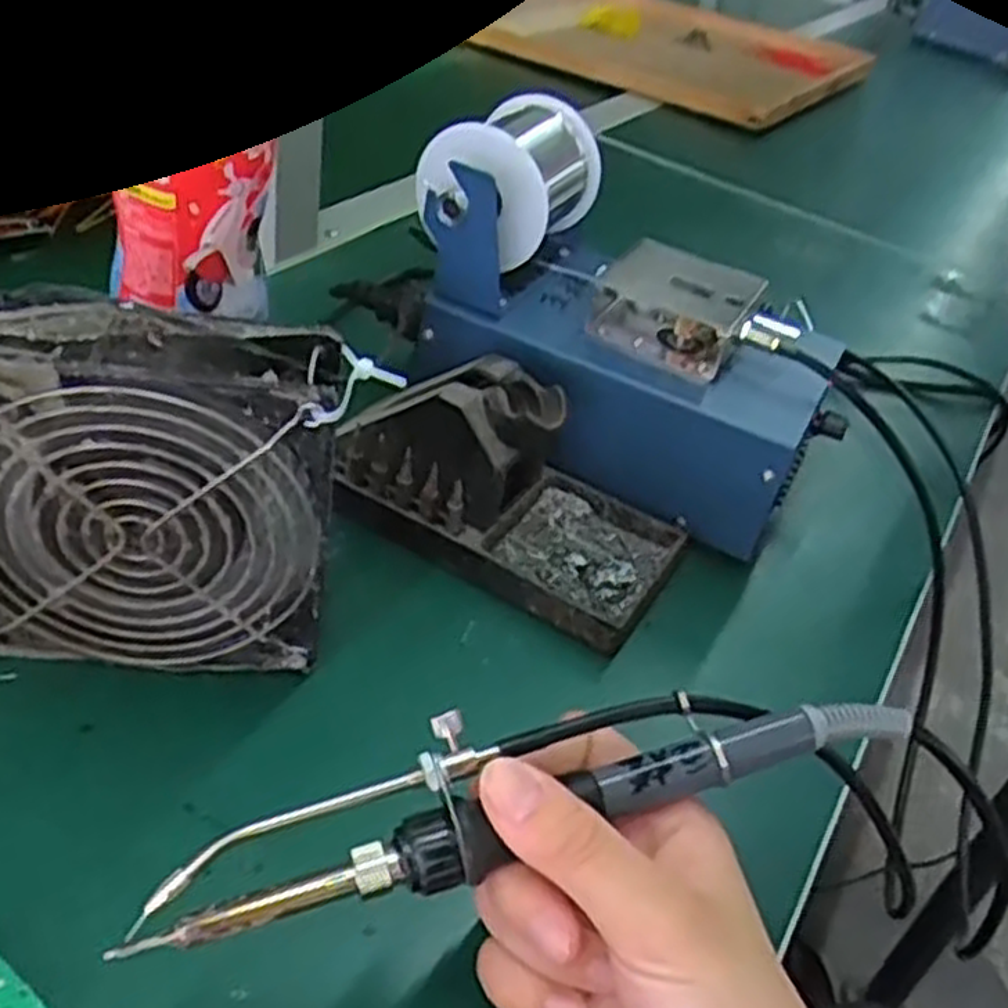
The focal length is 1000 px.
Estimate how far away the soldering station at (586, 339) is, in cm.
45.0
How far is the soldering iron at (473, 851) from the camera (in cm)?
25.9
